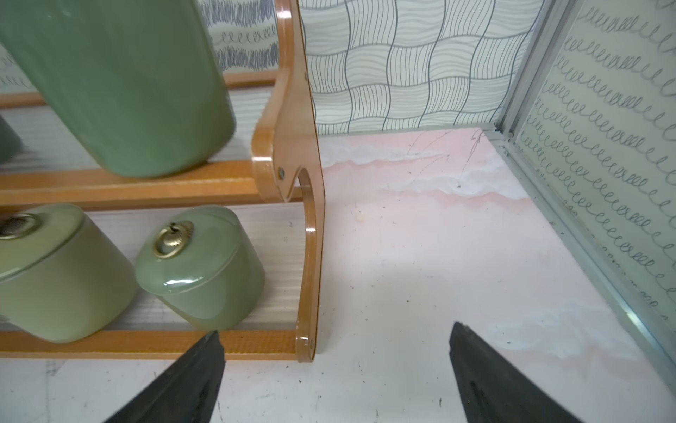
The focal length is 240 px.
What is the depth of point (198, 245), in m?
0.163
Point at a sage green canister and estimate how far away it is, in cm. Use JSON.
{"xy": [198, 263], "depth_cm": 15.7}
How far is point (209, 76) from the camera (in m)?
0.112
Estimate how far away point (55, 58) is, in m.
0.083
